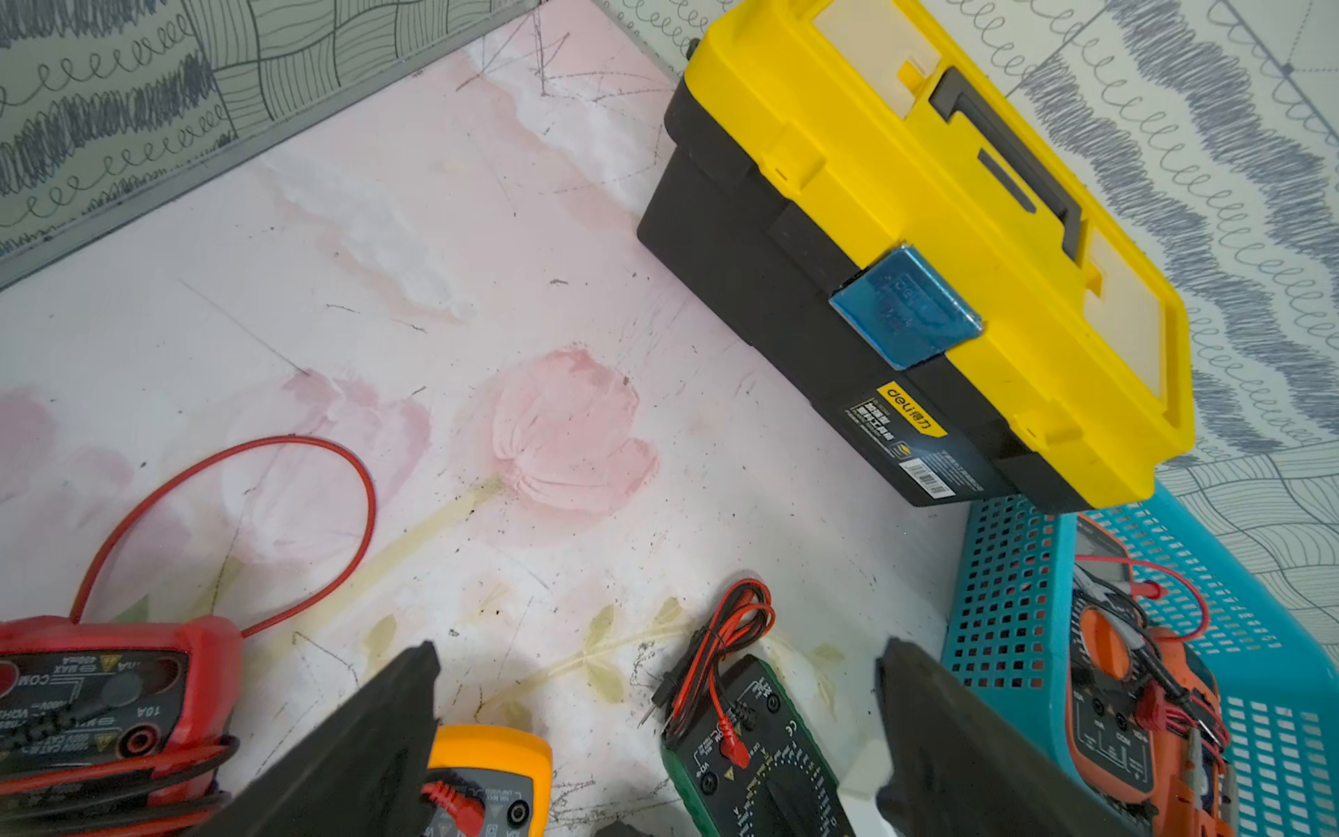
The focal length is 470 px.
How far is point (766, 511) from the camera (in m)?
0.350
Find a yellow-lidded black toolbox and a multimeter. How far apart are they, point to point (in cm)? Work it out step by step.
Yellow-lidded black toolbox: at (867, 213), depth ≈ 24.9 cm
Multimeter: at (495, 765), depth ≈ 20.3 cm
Difference across the image ≈ 30.1 cm
Depth difference = 24.9 - 20.3 = 4.6 cm
Total distance = √(difference across the image² + depth difference²) = √(30.1² + 4.6²) = 30.4 cm
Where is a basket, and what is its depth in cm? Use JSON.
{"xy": [1006, 646], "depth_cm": 31.8}
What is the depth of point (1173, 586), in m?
0.423
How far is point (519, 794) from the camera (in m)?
0.201
